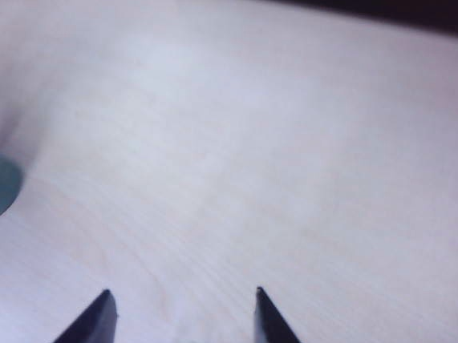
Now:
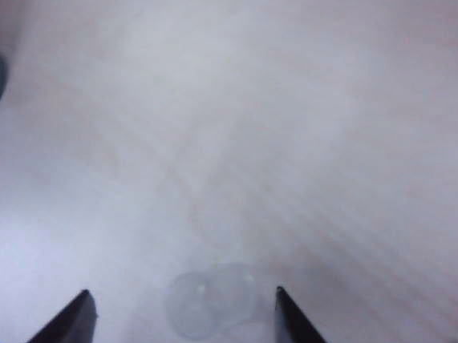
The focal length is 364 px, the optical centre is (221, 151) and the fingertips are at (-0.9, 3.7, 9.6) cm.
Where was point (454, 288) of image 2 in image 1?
out of view
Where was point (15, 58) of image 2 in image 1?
[29, 172]
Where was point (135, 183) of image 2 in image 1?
[118, 279]
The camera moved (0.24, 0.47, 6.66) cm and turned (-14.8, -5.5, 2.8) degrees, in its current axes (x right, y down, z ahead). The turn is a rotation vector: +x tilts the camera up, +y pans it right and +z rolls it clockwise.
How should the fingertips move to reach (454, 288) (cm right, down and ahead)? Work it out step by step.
In image 1: out of view, so can't triangulate
Depth by eye ~ 11.0 cm
Right of the camera = (x - centre x) * depth / focal length = (454 - 221) * 11.0 / 364 = 7.0 cm
Down from the camera = (y - centre y) * depth / focal length = (288 - 151) * 11.0 / 364 = 4.1 cm
Offset = (right, down, depth) - fingertips = (7.0, 4.1, 11.0) - (-0.9, 3.7, 9.6) = (7.9, 0.4, 1.4) cm
Is that point where the fingertips would close? no
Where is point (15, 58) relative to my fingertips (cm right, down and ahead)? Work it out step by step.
In image 1: (29, 172)
Lens distortion: small
With the camera's turn undone = (29, 172) rotated by (14.8, 5.5, -2.8) degrees = (68, 86)
Disparity in x = 68 - 15 = 53 px
Pixels from centre = 68 - 221 = -153 px
Depth = (focal length * move right - pixels from centre * move ahead) / disparity = (364 * 0.24 - (-153) * 6.66) / 53 = (87.36 - (-1018.98)) / 53 = 1106.34 / 53 = 20.9 cm
Right of the camera = (x - centre x) * depth / focal length = (15 - 221) * 20.9 / 364 = -11.8 cm
Down from the camera = (y - centre y) * depth / focal length = (58 - 151) * 20.9 / 364 = -5.3 cm
Offset = (right, down, depth) - fingertips = (-11.8, -5.3, 20.9) - (-0.9, 3.7, 9.6) = (-10.9, -9.0, 11.3) cm
Is that point where the fingertips would close? no
